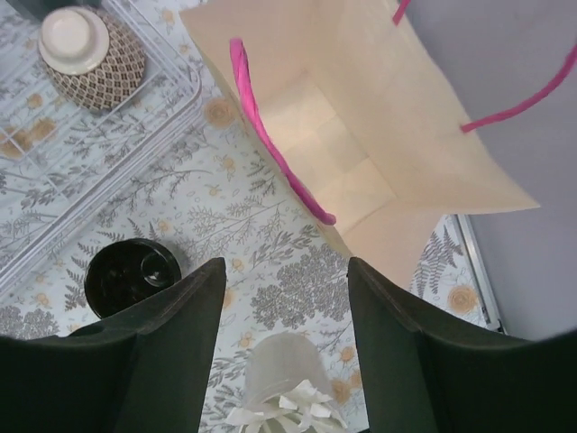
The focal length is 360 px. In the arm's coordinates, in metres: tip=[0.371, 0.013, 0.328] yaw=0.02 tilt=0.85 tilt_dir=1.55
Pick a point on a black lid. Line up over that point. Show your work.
Black lid: pixel (131, 270)
Where the gripper would land: (278, 229)
Offset right in the picture ≈ -0.169 m
Offset up in the picture ≈ -0.043 m
Picture right, in the arm's axes = (cos(yaw), sin(yaw)) = (cos(0.02), sin(0.02)) = (1.000, 0.020)
Picture up, in the arm's axes = (-sin(yaw), cos(yaw)) = (-0.020, 1.000)
Move = offset right · picture right + offset up · picture up = -0.169 · (1.000, 0.020) + (-0.043) · (-0.020, 1.000) = (-0.168, -0.046) m
Target = tip + move = (0.371, 0.013) + (-0.168, -0.046) = (0.203, -0.033) m
Distance to move = √((-0.168)² + (-0.046)²) = 0.174 m
Lined up before the move (within 0.02 m)? 0.174 ≥ 0.02, so no
